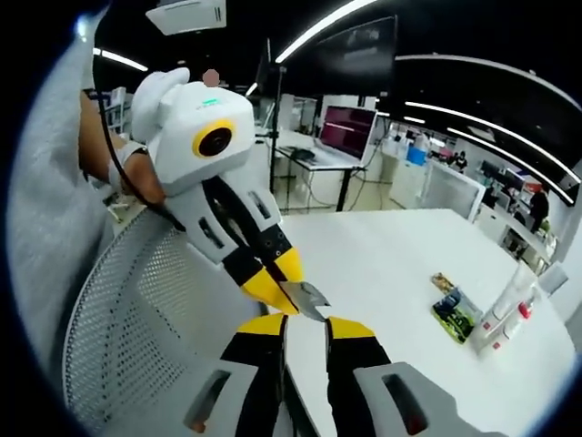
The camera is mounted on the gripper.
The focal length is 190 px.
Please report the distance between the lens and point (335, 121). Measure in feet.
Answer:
The z-distance from the camera to point (335, 121) is 2.6 ft.
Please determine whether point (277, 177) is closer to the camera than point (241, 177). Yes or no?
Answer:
No
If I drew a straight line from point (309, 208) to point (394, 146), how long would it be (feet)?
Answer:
Going straight from point (309, 208) to point (394, 146) covers 6.6 ft.
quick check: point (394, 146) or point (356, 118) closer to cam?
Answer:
Between point (394, 146) and point (356, 118), the one closer to the camera is point (356, 118).
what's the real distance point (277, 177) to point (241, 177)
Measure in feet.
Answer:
The actual distance between point (277, 177) and point (241, 177) is close to 7.9 ft.
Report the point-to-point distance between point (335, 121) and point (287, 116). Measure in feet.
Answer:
The distance of point (335, 121) from point (287, 116) is about 14.8 ft.
